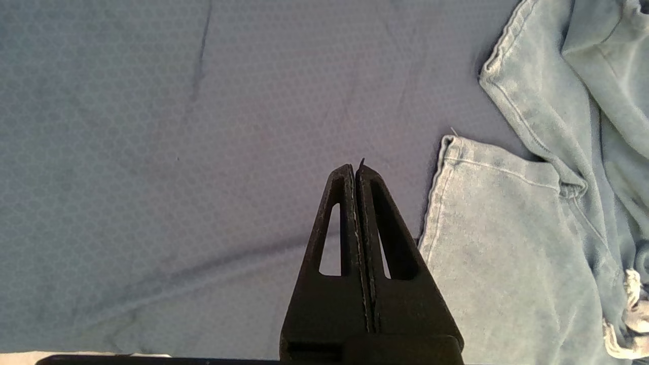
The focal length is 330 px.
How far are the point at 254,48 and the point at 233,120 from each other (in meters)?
0.06

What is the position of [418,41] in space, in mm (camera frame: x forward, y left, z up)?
(307, -86, 134)

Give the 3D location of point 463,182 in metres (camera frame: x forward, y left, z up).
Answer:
(0.337, -0.140, 0.003)

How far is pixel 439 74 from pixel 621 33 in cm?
22.9

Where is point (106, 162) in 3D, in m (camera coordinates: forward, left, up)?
(0.230, 0.153, 0.016)

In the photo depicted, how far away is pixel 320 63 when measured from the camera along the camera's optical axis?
0.27 meters

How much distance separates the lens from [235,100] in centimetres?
25.5

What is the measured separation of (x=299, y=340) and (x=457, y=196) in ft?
0.99

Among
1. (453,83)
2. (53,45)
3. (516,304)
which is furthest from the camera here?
(516,304)

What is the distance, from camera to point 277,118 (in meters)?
0.27

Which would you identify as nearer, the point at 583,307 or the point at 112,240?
the point at 112,240

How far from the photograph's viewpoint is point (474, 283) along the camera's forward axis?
0.36m

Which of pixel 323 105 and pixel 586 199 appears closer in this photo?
pixel 323 105

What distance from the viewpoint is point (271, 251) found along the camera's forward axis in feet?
0.91

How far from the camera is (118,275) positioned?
23.9 centimetres

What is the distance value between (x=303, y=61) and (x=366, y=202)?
0.20 m

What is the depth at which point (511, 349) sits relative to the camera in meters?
0.40

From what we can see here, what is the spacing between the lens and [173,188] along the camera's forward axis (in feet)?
0.81

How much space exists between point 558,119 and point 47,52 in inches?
18.12

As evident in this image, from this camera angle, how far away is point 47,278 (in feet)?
0.74

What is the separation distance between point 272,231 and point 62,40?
0.20 m

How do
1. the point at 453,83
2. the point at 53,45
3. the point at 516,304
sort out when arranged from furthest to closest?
the point at 516,304
the point at 453,83
the point at 53,45
